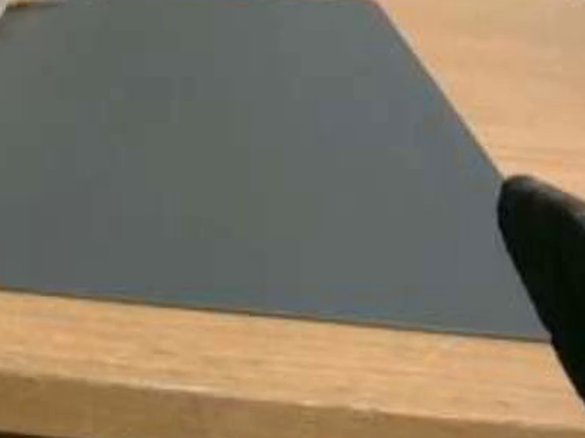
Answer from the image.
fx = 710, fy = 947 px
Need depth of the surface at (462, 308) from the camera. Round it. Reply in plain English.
The depth of the surface at (462, 308) is 28 cm.

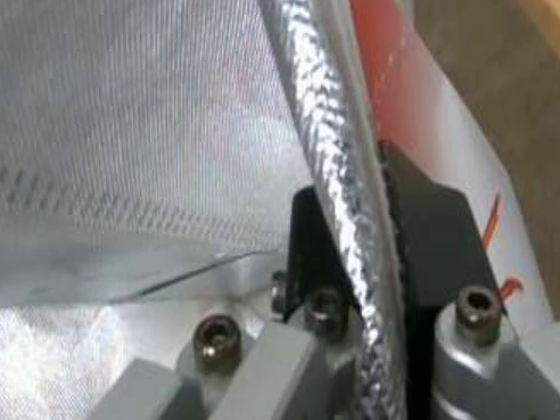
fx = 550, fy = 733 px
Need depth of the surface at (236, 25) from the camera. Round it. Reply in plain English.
The depth of the surface at (236, 25) is 16 cm.

